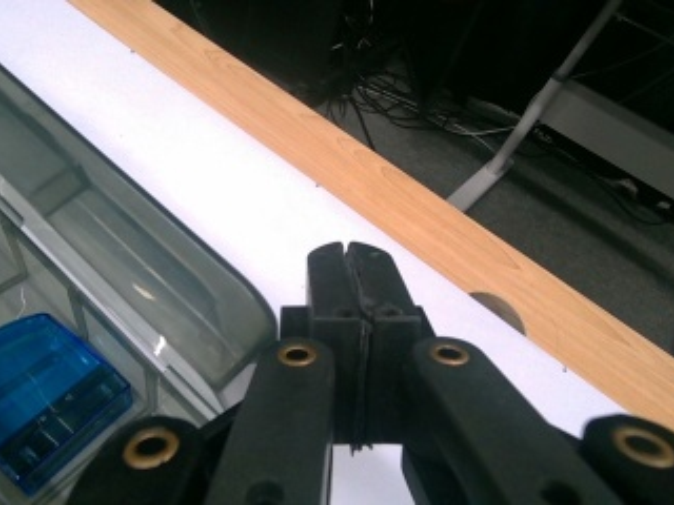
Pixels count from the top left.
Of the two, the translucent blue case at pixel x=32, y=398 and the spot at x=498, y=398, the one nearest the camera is the spot at x=498, y=398.
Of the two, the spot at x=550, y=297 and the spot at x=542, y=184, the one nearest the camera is the spot at x=550, y=297.
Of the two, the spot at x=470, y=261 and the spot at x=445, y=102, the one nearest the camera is the spot at x=470, y=261.
